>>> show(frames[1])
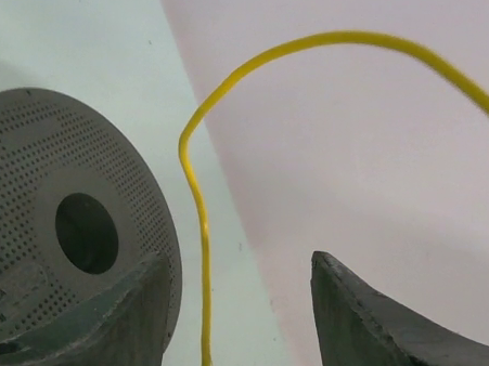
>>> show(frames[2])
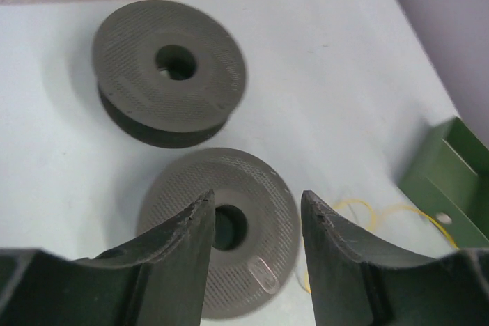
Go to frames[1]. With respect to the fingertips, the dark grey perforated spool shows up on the left side of the frame.
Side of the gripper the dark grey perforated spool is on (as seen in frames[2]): left
